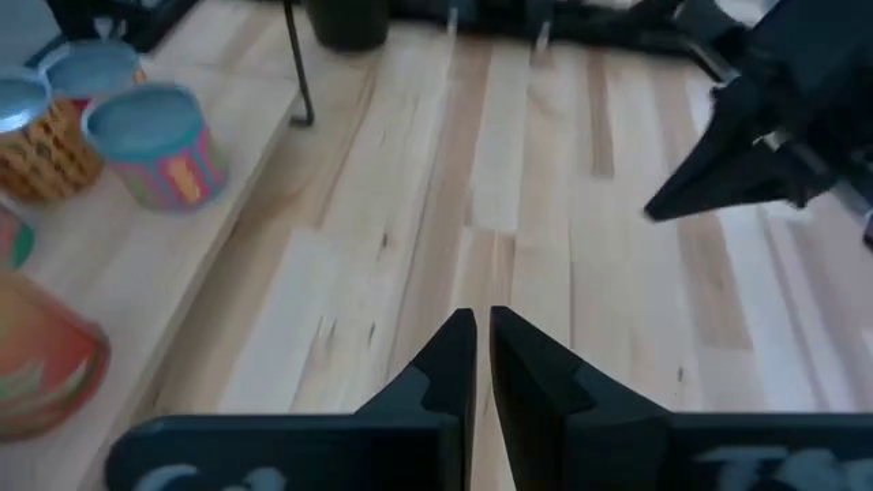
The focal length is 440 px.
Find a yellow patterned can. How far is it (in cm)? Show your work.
Location: (49, 161)
Edges: (51, 92), (51, 201)
Size in the image = 201 - 92 = 109 px
Physical size ≈ 7.0 cm
Depth = focal length × physical size / size in the image = 440 × 7.0 / 109 = 28.3 cm
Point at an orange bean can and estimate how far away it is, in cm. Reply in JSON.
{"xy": [52, 345], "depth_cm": 20.1}
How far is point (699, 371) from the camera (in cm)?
30.4
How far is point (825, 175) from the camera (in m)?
0.212
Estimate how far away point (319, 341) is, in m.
0.299
